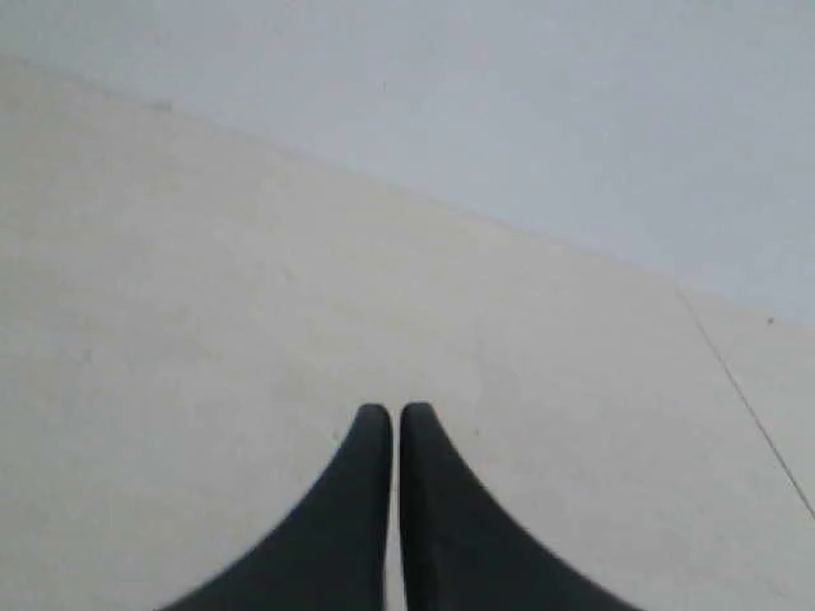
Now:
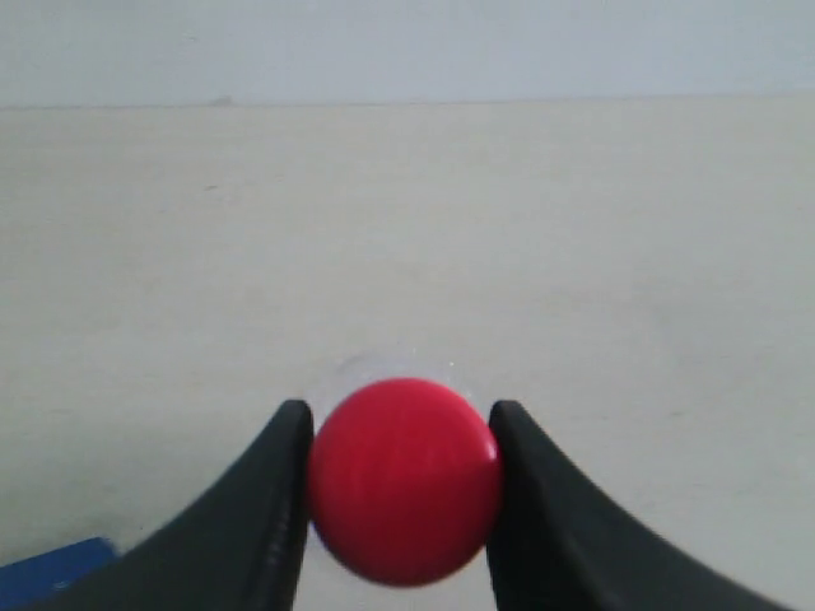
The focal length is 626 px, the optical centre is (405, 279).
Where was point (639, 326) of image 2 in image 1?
[468, 362]
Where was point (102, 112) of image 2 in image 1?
[56, 80]
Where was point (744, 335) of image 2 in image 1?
[550, 393]
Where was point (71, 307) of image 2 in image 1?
out of view
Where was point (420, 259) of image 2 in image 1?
[300, 263]
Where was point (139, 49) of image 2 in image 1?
[114, 35]
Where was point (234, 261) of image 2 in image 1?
[130, 213]
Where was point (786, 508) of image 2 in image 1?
[545, 518]
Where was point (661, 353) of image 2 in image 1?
[479, 385]
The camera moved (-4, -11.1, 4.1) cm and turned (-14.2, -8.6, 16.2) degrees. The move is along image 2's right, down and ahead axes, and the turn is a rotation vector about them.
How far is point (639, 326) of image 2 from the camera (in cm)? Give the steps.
In image 1: (468, 362)
Lens distortion: small
Without the rotation = (468, 362) rotated by (14.2, 8.6, -16.2) degrees = (564, 173)
Disparity in y = 173 − 326 = -153 px
Pixels from centre = 173 − 279 = -106 px
Depth = (focal length × move down − pixels from centre × move ahead) ÷ disparity = (626 × (-11.1) − (-106) × 4.1) ÷ (-153) = (-6948.6 − (-434.6)) ÷ (-153) = -6514 ÷ (-153) = 42.6 cm
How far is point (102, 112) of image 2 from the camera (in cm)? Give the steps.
In image 1: (56, 80)
Lens distortion: small
Without the rotation = (56, 80) rotated by (14.2, 8.6, -16.2) degrees = (82, 17)
Disparity in y = 17 − 112 = -95 px
Pixels from centre = 17 − 279 = -262 px
Depth = (focal length × move down − pixels from centre × move ahead) ÷ disparity = (626 × (-11.1) − (-262) × 4.1) ÷ (-95) = (-6948.6 − (-1074.2)) ÷ (-95) = -5874.4 ÷ (-95) = 61.8 cm
